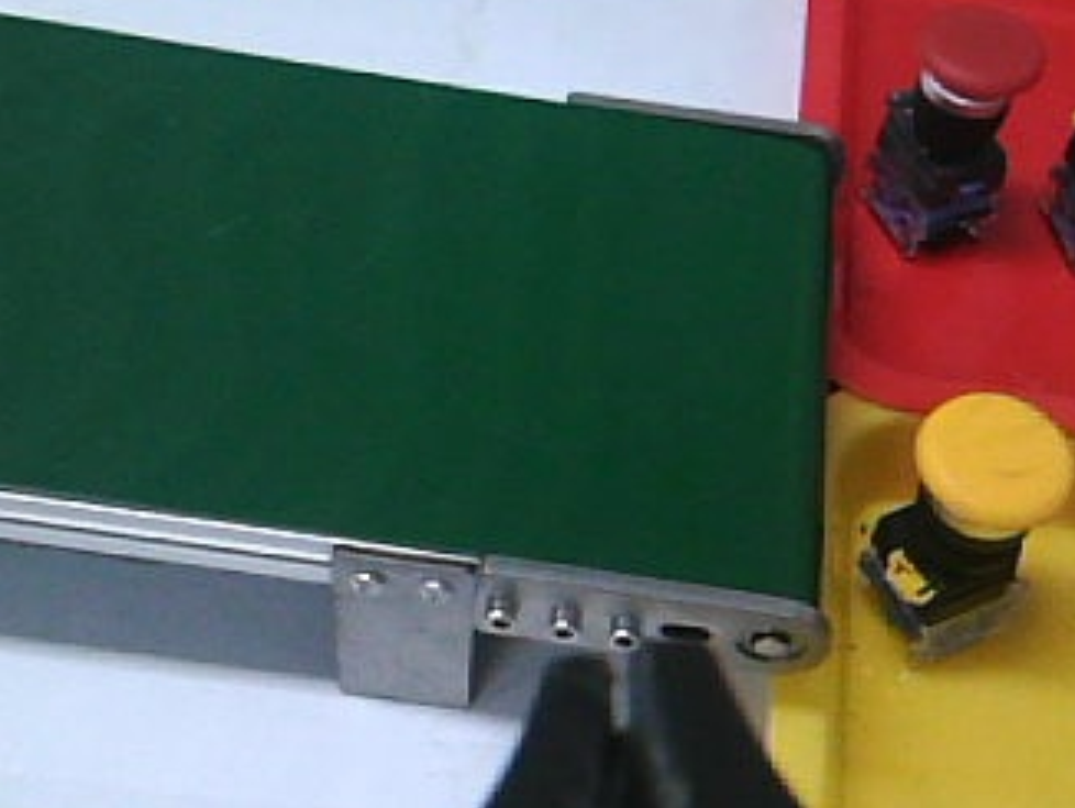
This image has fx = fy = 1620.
If objects in the photo were listed from top to bottom, which of the red button @ (984, 57) or the yellow button @ (994, 456) would come earlier?
[1] the yellow button
[2] the red button

2

Were the photo printed and hung upside down on a wall, which of the yellow button @ (994, 456) or the red button @ (984, 57) would be seen nearer the ceiling?
[1] the yellow button
[2] the red button

1

